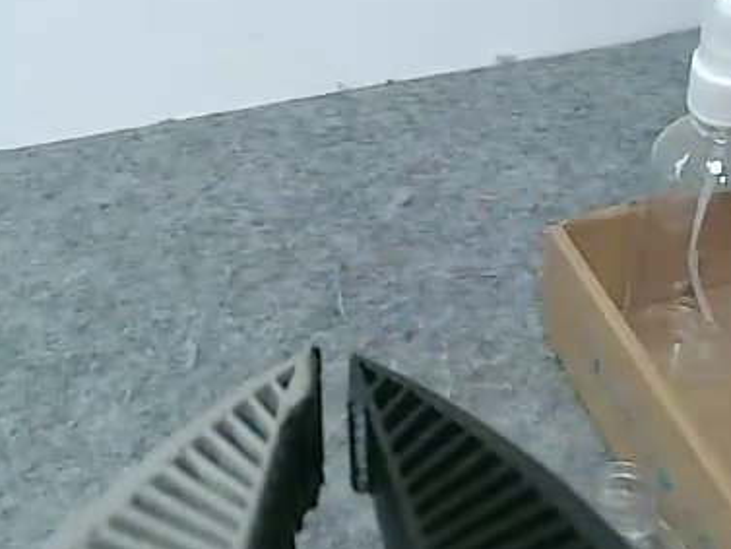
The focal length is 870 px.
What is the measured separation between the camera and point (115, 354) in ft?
1.40

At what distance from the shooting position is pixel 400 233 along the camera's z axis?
0.46 m

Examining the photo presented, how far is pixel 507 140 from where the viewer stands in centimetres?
50.4

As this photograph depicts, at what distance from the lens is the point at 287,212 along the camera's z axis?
484mm

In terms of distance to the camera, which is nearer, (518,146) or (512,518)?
(512,518)

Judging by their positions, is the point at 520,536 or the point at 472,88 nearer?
the point at 520,536

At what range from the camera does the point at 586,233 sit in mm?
361

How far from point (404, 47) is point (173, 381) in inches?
10.51

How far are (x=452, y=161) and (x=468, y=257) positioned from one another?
7.7cm

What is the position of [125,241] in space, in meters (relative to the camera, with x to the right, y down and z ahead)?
(-0.130, -0.018, 0.482)

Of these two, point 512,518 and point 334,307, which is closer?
point 512,518

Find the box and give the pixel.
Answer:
(671, 433)

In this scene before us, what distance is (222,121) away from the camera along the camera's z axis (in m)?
0.55

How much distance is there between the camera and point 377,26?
542 mm

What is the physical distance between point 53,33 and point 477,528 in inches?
19.12

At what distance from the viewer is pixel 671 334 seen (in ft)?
1.23

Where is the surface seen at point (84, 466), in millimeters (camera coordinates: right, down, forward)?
(-118, 80, 381)

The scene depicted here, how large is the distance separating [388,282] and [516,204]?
0.279ft
